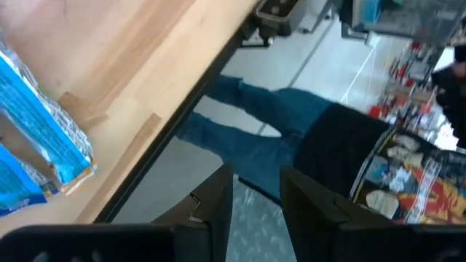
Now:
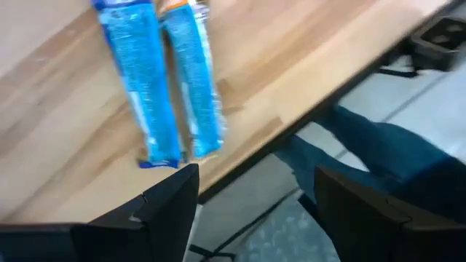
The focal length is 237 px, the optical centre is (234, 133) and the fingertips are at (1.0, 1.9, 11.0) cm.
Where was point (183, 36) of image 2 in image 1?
out of view
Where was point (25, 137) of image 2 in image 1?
out of view
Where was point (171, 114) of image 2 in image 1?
[6, 149]
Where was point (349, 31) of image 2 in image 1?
[192, 16]
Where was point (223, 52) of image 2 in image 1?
[51, 64]
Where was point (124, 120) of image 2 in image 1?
out of view
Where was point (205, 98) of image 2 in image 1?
[39, 121]
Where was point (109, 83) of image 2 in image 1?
out of view
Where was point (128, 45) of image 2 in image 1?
out of view
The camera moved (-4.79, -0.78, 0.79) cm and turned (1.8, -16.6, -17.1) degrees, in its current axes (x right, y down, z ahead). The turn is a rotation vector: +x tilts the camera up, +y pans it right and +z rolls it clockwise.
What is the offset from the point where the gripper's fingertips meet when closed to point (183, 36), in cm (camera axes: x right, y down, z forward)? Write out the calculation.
Same point in image 1: out of view, so can't triangulate
Depth ~ 14.1 cm
Right of the camera = (x - centre x) * depth / focal length = (183 - 234) * 14.1 / 237 = -3.0 cm
Down from the camera = (y - centre y) * depth / focal length = (36 - 133) * 14.1 / 237 = -5.8 cm
Offset = (right, down, depth) - fingertips = (-3.0, -5.8, 14.1) - (1.0, 1.9, 11.0) = (-4.0, -7.7, 3.1) cm
Between the fingers? no
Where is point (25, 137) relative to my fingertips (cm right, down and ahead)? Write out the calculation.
Same point in image 1: out of view, so can't triangulate
Depth ~ 15.5 cm
Right of the camera ~ -13.9 cm
Down from the camera ~ 0.3 cm
Offset = (right, down, depth) - fingertips = (-13.9, 0.3, 15.5) - (1.0, 1.9, 11.0) = (-14.9, -1.6, 4.5) cm
Between the fingers? no
